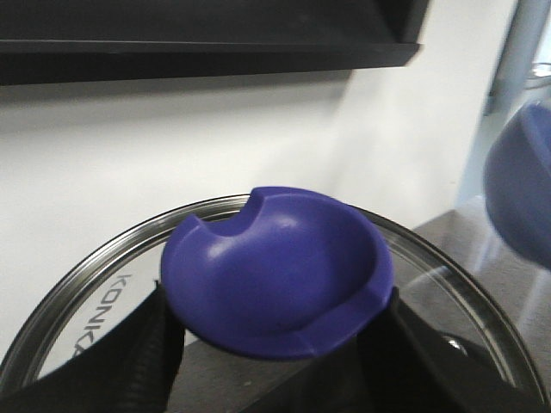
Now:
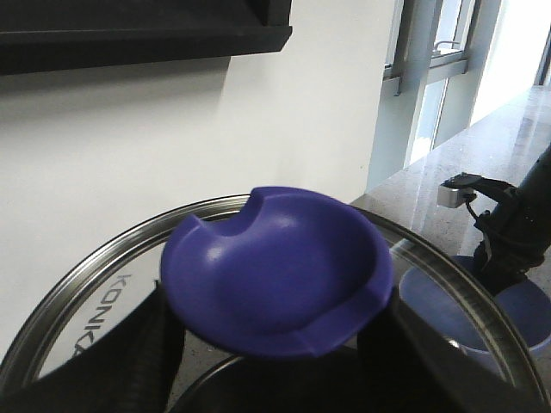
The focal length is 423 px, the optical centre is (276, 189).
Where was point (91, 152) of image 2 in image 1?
[236, 144]
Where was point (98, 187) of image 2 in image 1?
[237, 174]
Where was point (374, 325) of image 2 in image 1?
on the gripper
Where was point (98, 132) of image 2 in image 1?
[244, 128]
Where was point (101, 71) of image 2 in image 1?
[254, 77]
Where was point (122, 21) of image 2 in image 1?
[292, 37]
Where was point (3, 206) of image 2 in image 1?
[171, 182]
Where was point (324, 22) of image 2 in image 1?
[438, 40]
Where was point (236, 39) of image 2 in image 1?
[373, 54]
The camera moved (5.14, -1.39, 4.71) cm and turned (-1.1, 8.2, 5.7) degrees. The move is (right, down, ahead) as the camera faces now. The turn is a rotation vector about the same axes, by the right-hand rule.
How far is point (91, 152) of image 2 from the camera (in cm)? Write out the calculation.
Same point in image 1: (236, 144)
Lens distortion: small
Corrected for the turn = (236, 144) rotated by (1.1, -8.2, -5.7) degrees = (169, 142)
Shift in x = 169 - 91 = 78 px
Pixels from centre = 169 - 276 = -107 px
Depth = (focal length * move right - pixels from centre * move ahead) / shift = (423 * 5.14 - (-107) * 4.71) / 78 = (2174.22 - (-503.97)) / 78 = 2678.19 / 78 = 34.3 cm
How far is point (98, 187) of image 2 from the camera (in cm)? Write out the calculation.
Same point in image 1: (237, 174)
Lens distortion: small
Corrected for the turn = (237, 174) rotated by (1.1, -8.2, -5.7) degrees = (173, 173)
Shift in x = 173 - 98 = 75 px
Pixels from centre = 173 - 276 = -103 px
Depth = (focal length * move right - pixels from centre * move ahead) / shift = (423 * 5.14 - (-103) * 4.71) / 75 = (2174.22 - (-485.13)) / 75 = 2659.35 / 75 = 35.5 cm
